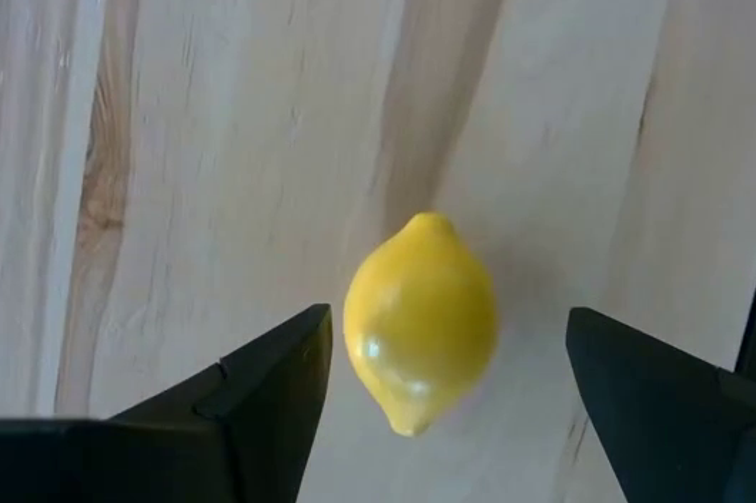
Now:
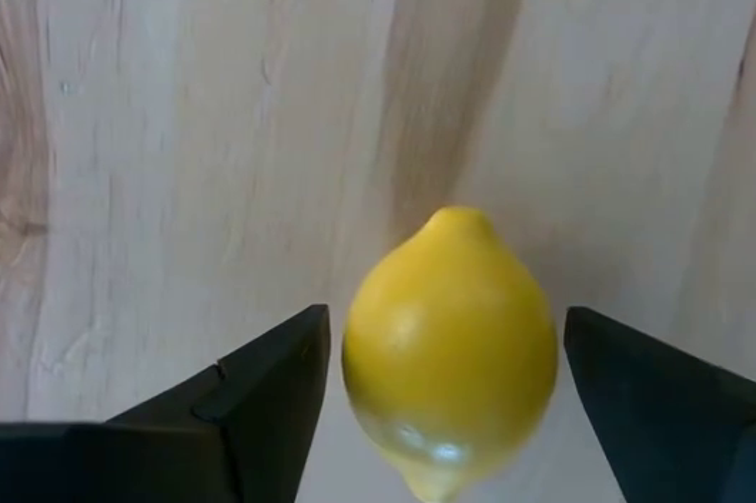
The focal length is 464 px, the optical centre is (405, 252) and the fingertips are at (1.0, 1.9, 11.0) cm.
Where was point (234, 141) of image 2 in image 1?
[268, 165]
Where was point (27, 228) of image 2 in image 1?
[108, 223]
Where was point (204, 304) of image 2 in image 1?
[239, 286]
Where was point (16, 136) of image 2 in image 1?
[107, 155]
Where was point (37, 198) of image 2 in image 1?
[117, 202]
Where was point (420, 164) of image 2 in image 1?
[406, 185]
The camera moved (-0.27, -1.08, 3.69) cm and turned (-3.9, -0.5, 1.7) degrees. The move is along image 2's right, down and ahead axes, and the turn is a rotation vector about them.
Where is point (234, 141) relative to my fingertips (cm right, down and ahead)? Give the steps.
Same point in image 1: (268, 165)
Lens distortion: small
With the camera's turn undone = (268, 165) rotated by (3.9, 0.5, -1.7) degrees = (267, 136)
Shift in x = 267 − 234 = 33 px
Pixels from centre = 267 − 405 = -138 px
Depth = (focal length × move right − pixels from centre × move ahead) / shift = (464 × (-0.27) − (-138) × 3.69) / 33 = (-125.28 − (-509.22)) / 33 = 383.94 / 33 = 11.6 cm
Right of the camera = (x − centre x) × depth / focal length = (234 − 405) × 11.6 / 464 = -4.3 cm
Down from the camera = (y − centre y) × depth / focal length = (141 − 252) × 11.6 / 464 = -2.8 cm
From the fingertips = (right, down, depth) − fingertips = (-4.3, -2.8, 11.6) − (1.0, 1.9, 11.0) = (-5.3, -4.7, 0.6) cm
Between the fingers? no
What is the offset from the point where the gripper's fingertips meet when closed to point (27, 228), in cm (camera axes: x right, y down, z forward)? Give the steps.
Same point in image 1: (108, 223)
Lens distortion: small
With the camera's turn undone = (108, 223) rotated by (3.9, 0.5, -1.7) degrees = (111, 200)
Shift in x = 111 − 27 = 84 px
Pixels from centre = 111 − 405 = -294 px
Depth = (focal length × move right − pixels from centre × move ahead) / shift = (464 × (-0.27) − (-294) × 3.69) / 84 = (-125.28 − (-1084.86)) / 84 = 959.58 / 84 = 11.4 cm
Right of the camera = (x − centre x) × depth / focal length = (27 − 405) × 11.4 / 464 = -9.3 cm
Down from the camera = (y − centre y) × depth / focal length = (228 − 252) × 11.4 / 464 = -0.6 cm
From the fingertips = (right, down, depth) − fingertips = (-9.3, -0.6, 11.4) − (1.0, 1.9, 11.0) = (-10.3, -2.5, 0.4) cm
Between the fingers? no
